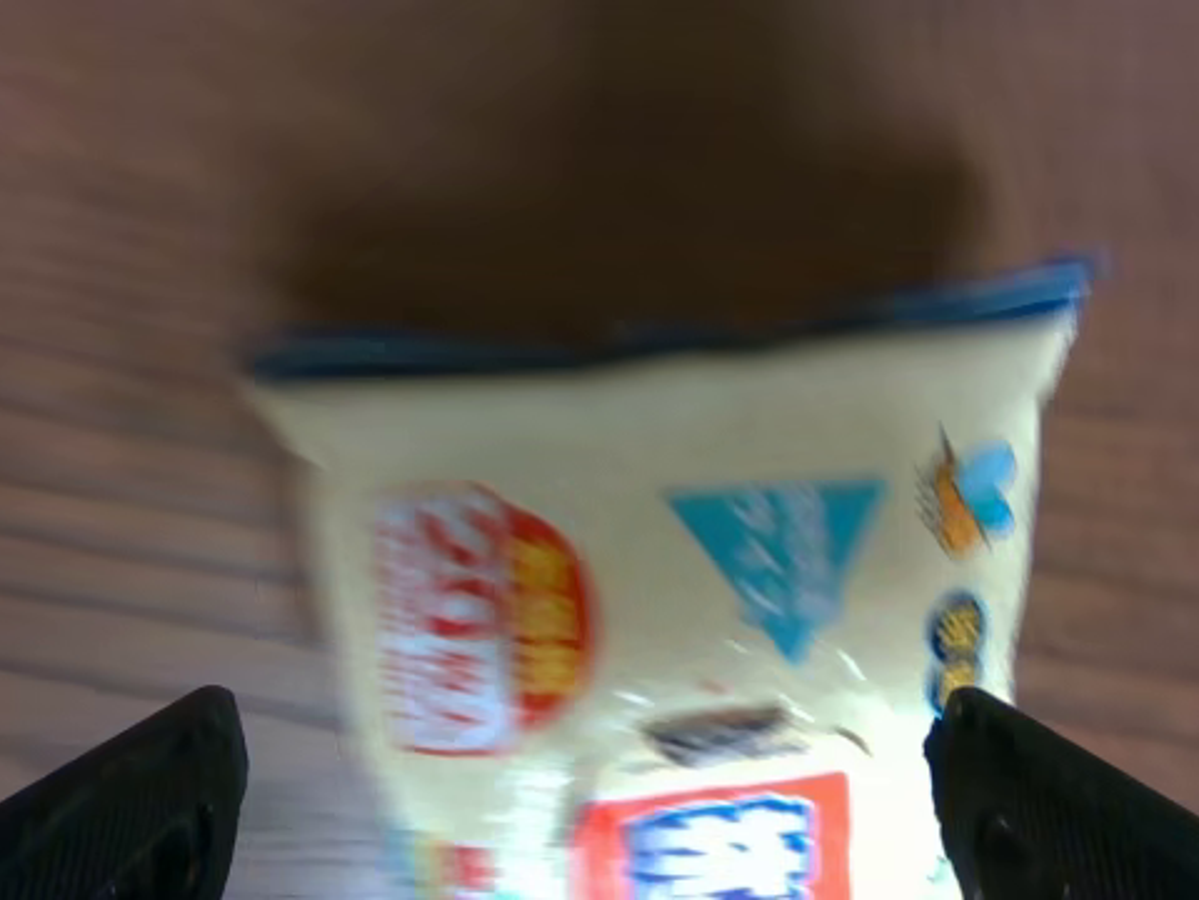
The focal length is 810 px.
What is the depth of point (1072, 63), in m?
0.17
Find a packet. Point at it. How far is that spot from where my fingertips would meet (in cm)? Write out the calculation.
Where the fingertips would meet: pixel (572, 739), depth ~ 9.5 cm
Packet: pixel (670, 541), depth ~ 12.9 cm
Forward = object depth - fingertip depth = 12.9 - 9.5 = 3.4 cm
Right of the fingertips ~ 1.5 cm
Down from the fingertips ~ -2.0 cm
Total distance = sqrt(forward**2 + right**2 + down**2) = sqrt(3.4**2 + 1.5**2 + (-2.0)**2) = 4.2 cm
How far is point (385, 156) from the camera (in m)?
0.15
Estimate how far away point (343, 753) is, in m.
0.15
